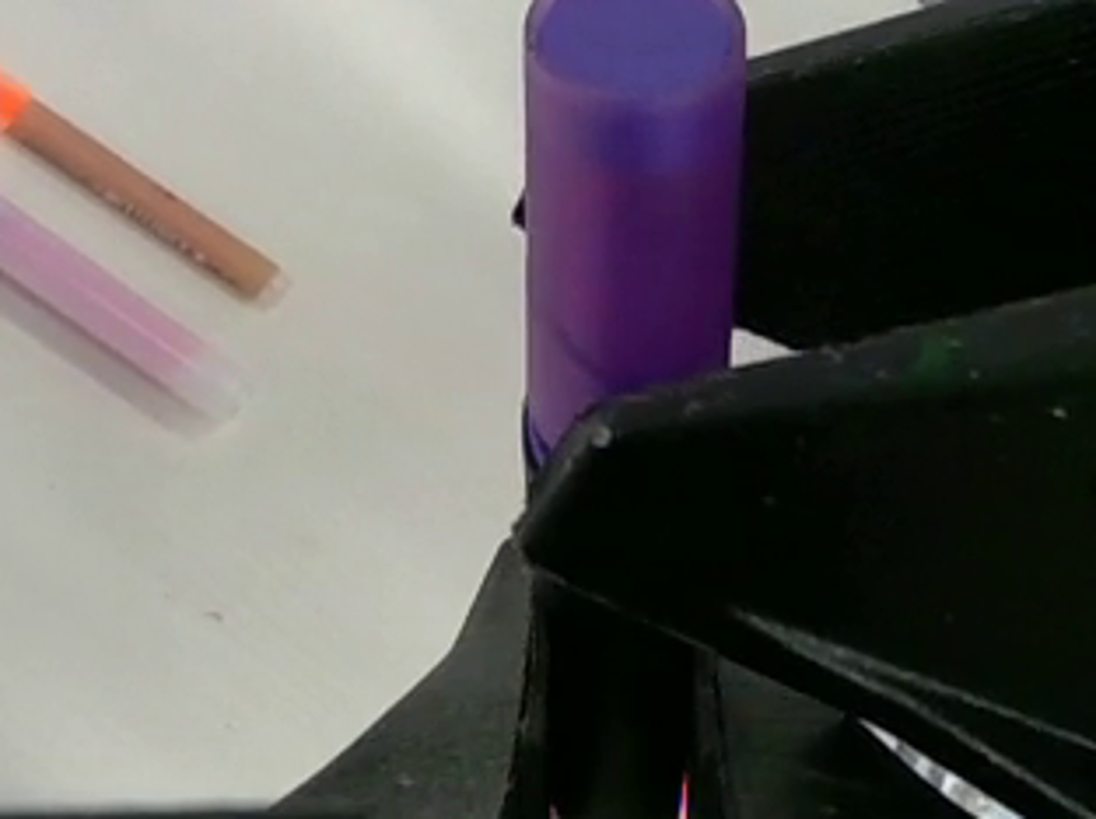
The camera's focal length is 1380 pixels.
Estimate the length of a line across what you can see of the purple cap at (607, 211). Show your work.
Physical size: about 1.5 cm
Edges: (526, 211), (737, 211)
Size in pixels = 737 - 526 = 211 px
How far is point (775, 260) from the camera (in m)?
0.13
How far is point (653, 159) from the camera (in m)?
0.09
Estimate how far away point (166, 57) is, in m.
0.39
